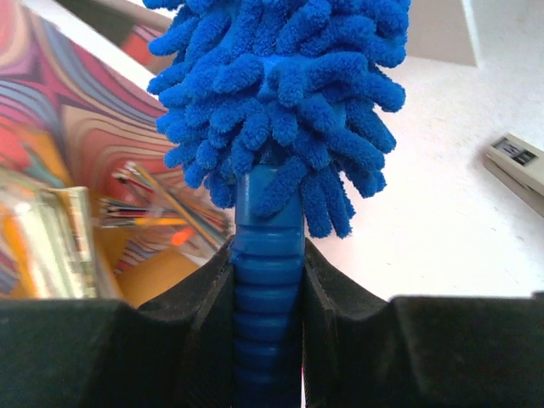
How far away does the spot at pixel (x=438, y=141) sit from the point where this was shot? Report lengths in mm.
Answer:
380 mm.
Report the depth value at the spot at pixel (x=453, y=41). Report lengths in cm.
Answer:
Looks like 37.4 cm.
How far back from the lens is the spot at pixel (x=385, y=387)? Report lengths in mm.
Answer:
43 mm or so.
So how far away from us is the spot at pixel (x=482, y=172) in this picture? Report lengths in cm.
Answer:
Roughly 33.9 cm.
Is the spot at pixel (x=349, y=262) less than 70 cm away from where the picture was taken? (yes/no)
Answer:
Yes.
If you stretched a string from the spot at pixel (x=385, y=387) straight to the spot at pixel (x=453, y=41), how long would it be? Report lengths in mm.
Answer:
Somewhere around 435 mm.
